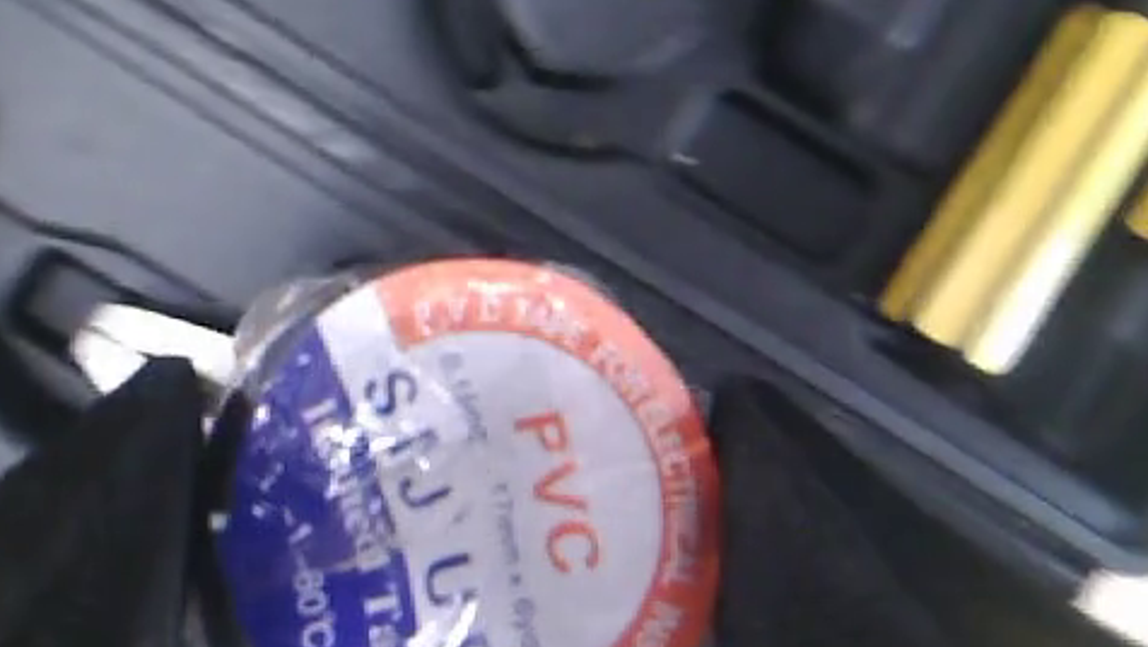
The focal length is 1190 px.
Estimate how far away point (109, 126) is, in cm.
17.9
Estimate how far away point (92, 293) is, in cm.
18.1
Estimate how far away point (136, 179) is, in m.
0.180
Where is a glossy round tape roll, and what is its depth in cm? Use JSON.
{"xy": [469, 544], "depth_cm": 10.6}
